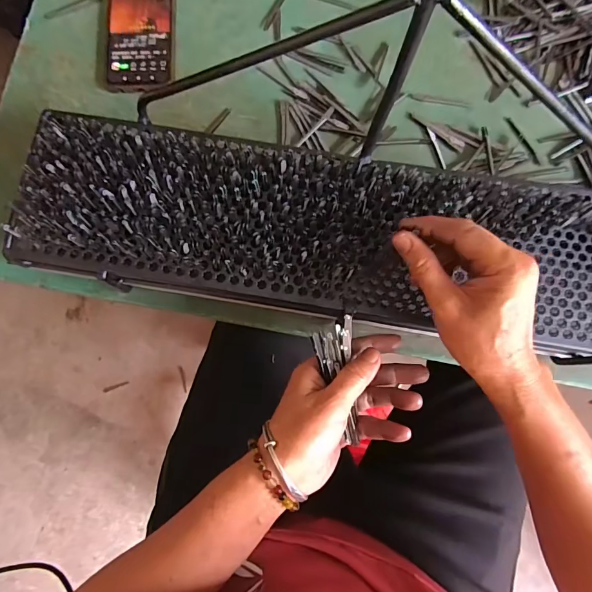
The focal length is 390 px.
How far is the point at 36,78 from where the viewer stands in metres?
0.445

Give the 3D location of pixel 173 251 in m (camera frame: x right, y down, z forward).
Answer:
(-0.104, -0.038, 0.328)

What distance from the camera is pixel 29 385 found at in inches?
38.62

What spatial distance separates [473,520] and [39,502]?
3.297ft

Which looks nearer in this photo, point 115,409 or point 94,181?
point 94,181

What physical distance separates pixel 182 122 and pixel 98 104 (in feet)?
0.334

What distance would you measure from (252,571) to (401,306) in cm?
24.9

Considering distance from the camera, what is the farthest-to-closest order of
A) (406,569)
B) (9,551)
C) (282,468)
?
(9,551) > (406,569) > (282,468)

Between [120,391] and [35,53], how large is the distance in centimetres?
75.2

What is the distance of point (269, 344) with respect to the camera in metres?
0.462

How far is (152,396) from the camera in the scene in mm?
970

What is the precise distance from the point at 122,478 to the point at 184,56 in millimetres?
922

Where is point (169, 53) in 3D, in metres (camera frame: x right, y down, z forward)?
(-0.144, -0.276, 0.446)

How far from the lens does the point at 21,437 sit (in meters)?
0.958

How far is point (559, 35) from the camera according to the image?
1.491 feet

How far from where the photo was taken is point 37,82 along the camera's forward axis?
44.6cm

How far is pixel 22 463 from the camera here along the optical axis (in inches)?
38.13

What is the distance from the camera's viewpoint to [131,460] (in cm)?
93.9

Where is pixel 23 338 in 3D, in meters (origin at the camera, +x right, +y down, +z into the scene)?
(-0.717, 0.112, 0.997)

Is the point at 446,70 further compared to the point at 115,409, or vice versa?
the point at 115,409

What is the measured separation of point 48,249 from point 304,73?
32.9cm

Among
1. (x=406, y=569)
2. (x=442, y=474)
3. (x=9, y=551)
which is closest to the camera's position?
(x=406, y=569)

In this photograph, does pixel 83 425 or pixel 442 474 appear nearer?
pixel 442 474
